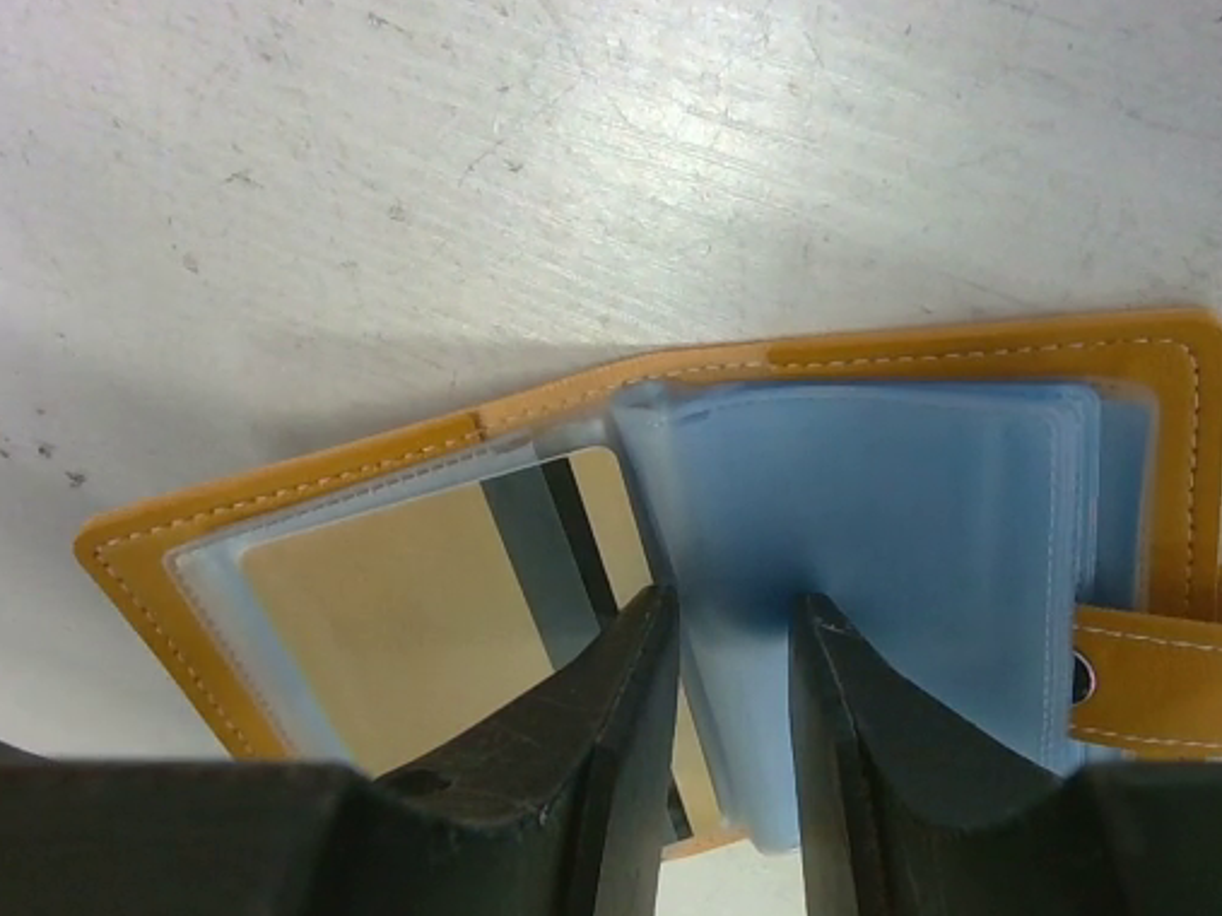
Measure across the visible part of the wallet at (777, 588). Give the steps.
Actual size ~ 15.0 cm
Opposite edges: (195, 708), (1220, 498)
Apparent size = sqrt((1220 - 195)**2 + (708 - 498)**2) = 1046 px
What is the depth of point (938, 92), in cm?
10.8
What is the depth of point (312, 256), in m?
0.14
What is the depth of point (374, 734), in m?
0.15
